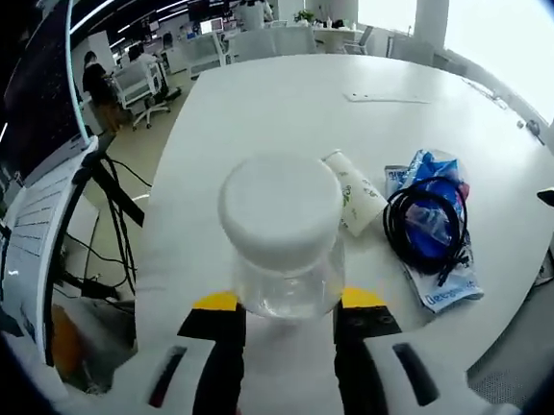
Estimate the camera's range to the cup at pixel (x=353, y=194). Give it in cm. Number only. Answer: 19.2
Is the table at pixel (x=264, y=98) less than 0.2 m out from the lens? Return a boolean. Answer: false
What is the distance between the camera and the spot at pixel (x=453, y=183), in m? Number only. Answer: 0.217
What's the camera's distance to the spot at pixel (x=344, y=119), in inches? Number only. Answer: 14.8
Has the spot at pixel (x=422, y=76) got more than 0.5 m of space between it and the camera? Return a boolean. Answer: true
